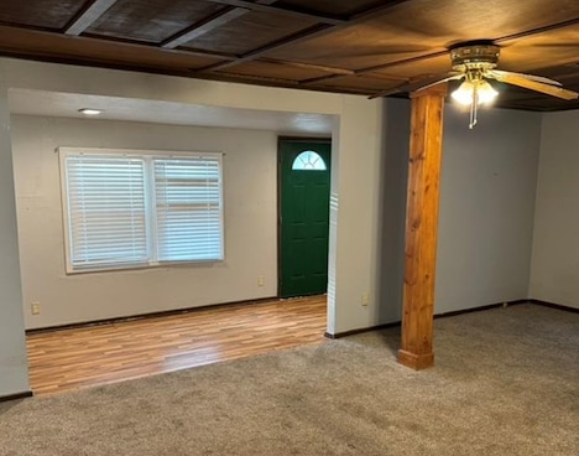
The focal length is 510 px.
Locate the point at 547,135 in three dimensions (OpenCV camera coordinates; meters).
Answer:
(3.06, -1.09, 6.19)

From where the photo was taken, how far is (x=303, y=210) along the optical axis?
22.7 feet

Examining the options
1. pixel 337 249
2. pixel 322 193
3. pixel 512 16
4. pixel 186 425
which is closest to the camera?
pixel 512 16

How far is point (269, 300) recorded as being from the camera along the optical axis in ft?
22.2

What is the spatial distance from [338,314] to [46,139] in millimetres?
3396

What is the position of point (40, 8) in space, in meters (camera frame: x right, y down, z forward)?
(-1.14, -1.00, 2.41)

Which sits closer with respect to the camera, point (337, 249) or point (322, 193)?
point (337, 249)

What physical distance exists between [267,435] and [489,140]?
4.27 meters

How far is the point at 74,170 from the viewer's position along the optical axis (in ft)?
17.7

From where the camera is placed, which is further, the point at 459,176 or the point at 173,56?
the point at 459,176

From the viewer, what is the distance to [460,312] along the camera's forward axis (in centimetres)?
580

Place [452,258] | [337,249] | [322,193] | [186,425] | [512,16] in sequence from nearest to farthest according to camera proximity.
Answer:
[512,16]
[186,425]
[337,249]
[452,258]
[322,193]

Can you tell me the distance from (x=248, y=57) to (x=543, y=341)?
376cm

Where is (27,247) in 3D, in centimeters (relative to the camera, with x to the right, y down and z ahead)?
(-267, 20, 525)

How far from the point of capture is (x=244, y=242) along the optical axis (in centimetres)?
653

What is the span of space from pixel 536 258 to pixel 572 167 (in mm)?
1153

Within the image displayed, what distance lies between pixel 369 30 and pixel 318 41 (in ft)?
1.12

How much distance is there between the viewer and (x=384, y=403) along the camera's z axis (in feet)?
11.3

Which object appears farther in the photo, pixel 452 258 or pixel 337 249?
pixel 452 258

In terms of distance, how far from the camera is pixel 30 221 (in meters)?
5.23

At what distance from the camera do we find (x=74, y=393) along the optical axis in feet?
11.9

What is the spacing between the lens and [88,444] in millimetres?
2889

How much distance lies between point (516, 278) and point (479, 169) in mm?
1536
